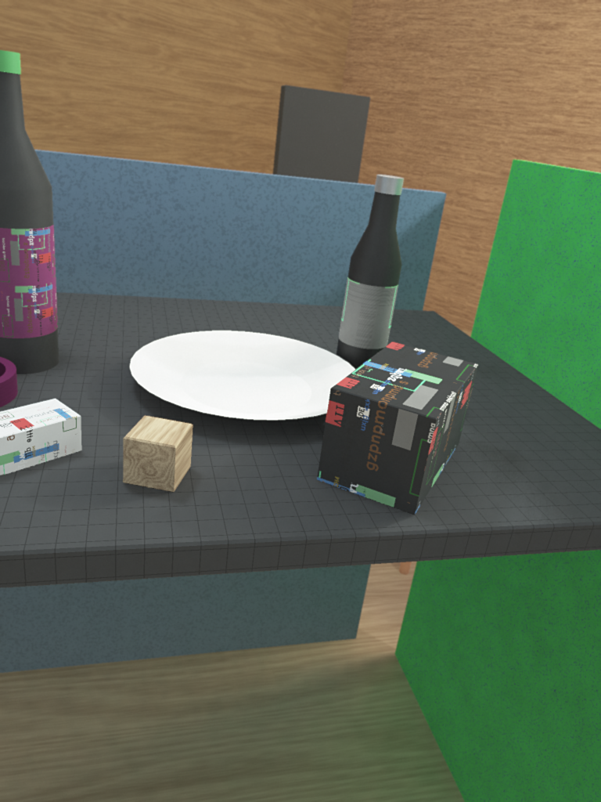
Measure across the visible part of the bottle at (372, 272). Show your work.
True size ≈ 5.8 cm
Opposite edges: (349, 268), (399, 277)
Size in pixels = √((399 - 349)² + (277 - 268)²) = 51 px
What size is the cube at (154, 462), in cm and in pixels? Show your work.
True size ≈ 5.5 cm
Opposite edges: (150, 487), (162, 419)
Size in pixels = √((162 - 150)² + (487 - 419)²) = 69 px
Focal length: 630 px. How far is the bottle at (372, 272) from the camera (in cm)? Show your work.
Depth = focal length · true size / size in pixels = 630 · 5.8 / 51 = 71.6 cm
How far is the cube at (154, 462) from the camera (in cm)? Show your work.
Depth = focal length · true size / size in pixels = 630 · 5.5 / 69 = 50.2 cm
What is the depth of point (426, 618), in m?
1.319
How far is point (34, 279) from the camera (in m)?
0.630
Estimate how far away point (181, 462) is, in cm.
50.2
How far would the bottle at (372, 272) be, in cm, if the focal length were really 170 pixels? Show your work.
Depth = focal length · true size / size in pixels = 170 · 5.8 / 51 = 19.3 cm
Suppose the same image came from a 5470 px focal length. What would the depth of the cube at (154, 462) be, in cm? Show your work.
Depth = focal length · true size / size in pixels = 5470 · 5.5 / 69 = 436.0 cm
